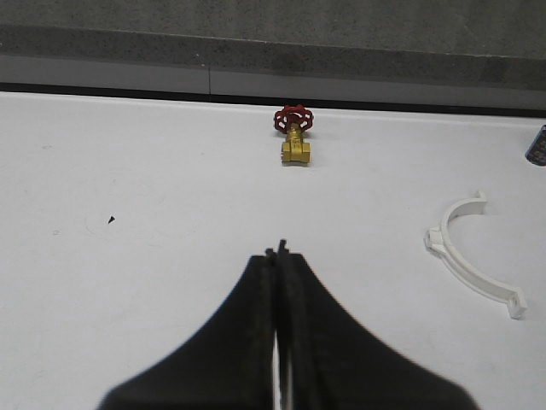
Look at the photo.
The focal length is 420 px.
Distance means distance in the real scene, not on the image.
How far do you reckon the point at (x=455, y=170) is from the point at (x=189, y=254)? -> Best guess: 13.7 inches.
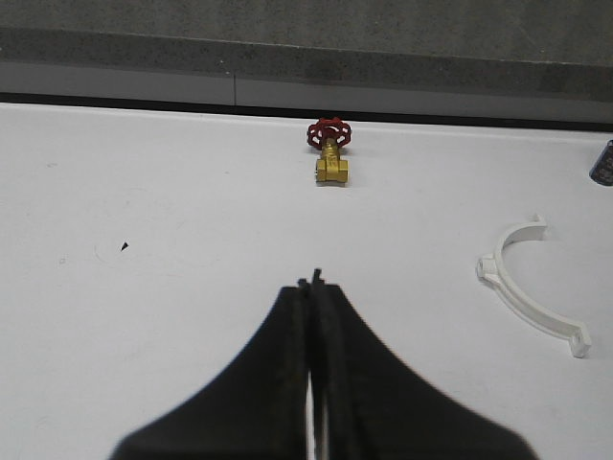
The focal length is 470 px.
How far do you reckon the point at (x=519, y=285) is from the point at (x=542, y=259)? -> Best guess: 1.9 inches.
